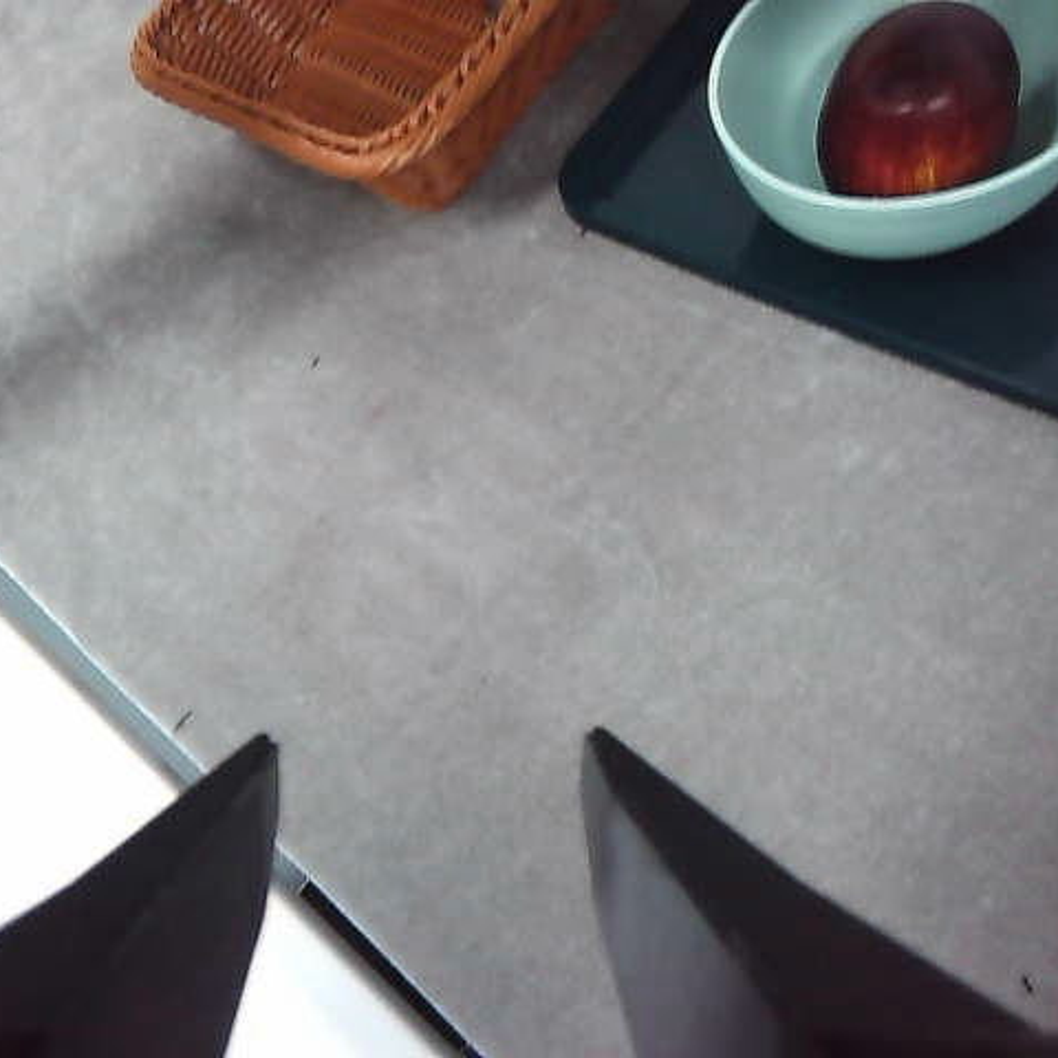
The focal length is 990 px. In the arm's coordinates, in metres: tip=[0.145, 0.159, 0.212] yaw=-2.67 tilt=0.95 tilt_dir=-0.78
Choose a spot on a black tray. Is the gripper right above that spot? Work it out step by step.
Black tray: pixel (1008, 314)
Going straight down, the gripper lands at: (699, 947)
Offset right in the picture ≈ 0.120 m
Offset up in the picture ≈ 0.183 m
Picture right, in the arm's axes = (cos(yaw), sin(yaw)) = (cos(-2.67), sin(-2.67)) = (-0.891, -0.454)
Picture up, in the arm's axes = (-sin(yaw), cos(yaw)) = (0.454, -0.891)
Move = offset right × picture right + offset up × picture up = 0.120 × (-0.891, -0.454) + 0.183 × (0.454, -0.891) = (-0.024, -0.218) m
Target = tip + move = (0.145, 0.159) + (-0.024, -0.218) = (0.121, -0.059) m
Length of the move = √((-0.024)² + (-0.218)²) = 0.219 m
Lined up (within 0.02 m)? 0.219 ≥ 0.02, so no
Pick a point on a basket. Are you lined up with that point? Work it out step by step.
Basket: pixel (400, 131)
Going straight down, the gripper lands at: (699, 947)
Offset right in the picture ≈ -0.062 m
Offset up in the picture ≈ 0.273 m
Picture right, in the arm's axes = (cos(yaw), sin(yaw)) = (cos(-2.67), sin(-2.67)) = (-0.891, -0.454)
Picture up, in the arm's axes = (-sin(yaw), cos(yaw)) = (0.454, -0.891)
Move = offset right × picture right + offset up × picture up = -0.062 × (-0.891, -0.454) + 0.273 × (0.454, -0.891) = (0.179, -0.215) m
Target = tip + move = (0.145, 0.159) + (0.179, -0.215) = (0.324, -0.056) m
Length of the move = √(0.179² + (-0.215)²) = 0.280 m
Lined up (within 0.02 m)? 0.280 ≥ 0.02, so no
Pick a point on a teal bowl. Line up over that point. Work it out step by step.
Teal bowl: pixel (776, 56)
Going straight down, the gripper lands at: (699, 947)
Offset right in the picture ≈ 0.069 m
Offset up in the picture ≈ 0.283 m
Picture right, in the arm's axes = (cos(yaw), sin(yaw)) = (cos(-2.67), sin(-2.67)) = (-0.891, -0.454)
Picture up, in the arm's axes = (-sin(yaw), cos(yaw)) = (0.454, -0.891)
Move = offset right × picture right + offset up × picture up = 0.069 × (-0.891, -0.454) + 0.283 × (0.454, -0.891) = (0.067, -0.283) m
Target = tip + move = (0.145, 0.159) + (0.067, -0.283) = (0.212, -0.124) m
Length of the move = √(0.067² + (-0.283)²) = 0.291 m
Lined up already (within 0.02 m)? 0.291 ≥ 0.02, so no
